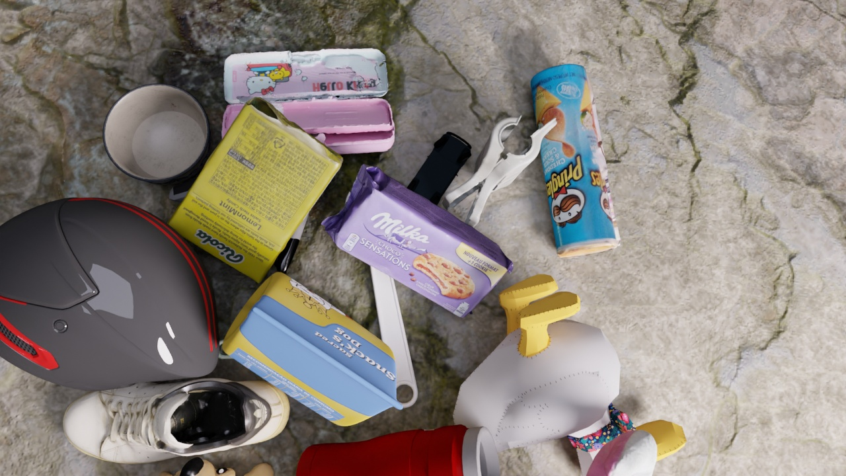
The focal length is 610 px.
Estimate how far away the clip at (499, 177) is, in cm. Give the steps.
Opposite edges: (549, 122), (473, 226)
Real size across the line of sight ≈ 15.1 cm
Size in pixels = √((549 − 473)² + (226 − 122)²) = 129 px
Depth = focal length × real size / size in pixels = 610 × 15.1 / 129 = 71.4 cm
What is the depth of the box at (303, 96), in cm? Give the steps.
Opposite edges: (222, 118), (393, 118)
Real size across the line of sight ≈ 20.9 cm
Size in pixels = 393 − 222 = 171 px
Depth = focal length × real size / size in pixels = 610 × 20.9 / 171 = 74.6 cm
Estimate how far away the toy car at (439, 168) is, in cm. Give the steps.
Opposite edges: (460, 137), (422, 196)
Real size across the line of sight ≈ 8.6 cm
Size in pixels = √((460 − 422)² + (196 − 137)²) = 70 px
Depth = focal length × real size / size in pixels = 610 × 8.6 / 70 = 74.9 cm
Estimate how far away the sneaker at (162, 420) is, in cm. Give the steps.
Opposite edges: (65, 434), (289, 400)
Real size across the line of sight ≈ 23.6 cm
Size in pixels = √((289 − 65)² + (434 − 400)²) = 227 px
Depth = focal length × real size / size in pixels = 610 × 23.6 / 227 = 63.4 cm
